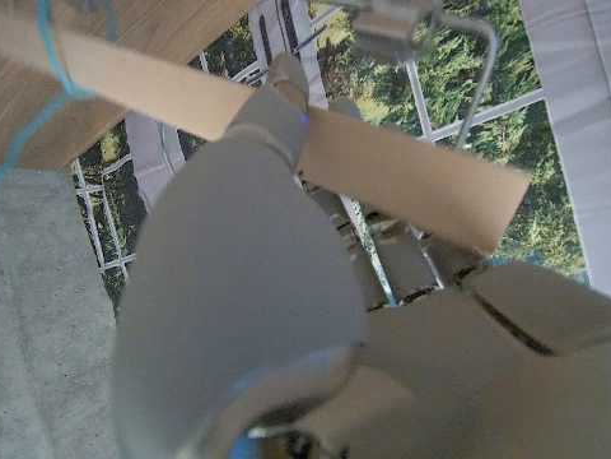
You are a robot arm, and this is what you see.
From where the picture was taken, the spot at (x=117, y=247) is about 728mm away.
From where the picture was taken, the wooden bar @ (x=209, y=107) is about 157mm away.
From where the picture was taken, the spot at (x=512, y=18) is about 296mm away.
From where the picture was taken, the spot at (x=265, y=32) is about 457mm away.
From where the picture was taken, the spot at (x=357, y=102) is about 387mm away.
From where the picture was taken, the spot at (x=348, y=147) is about 129mm away.
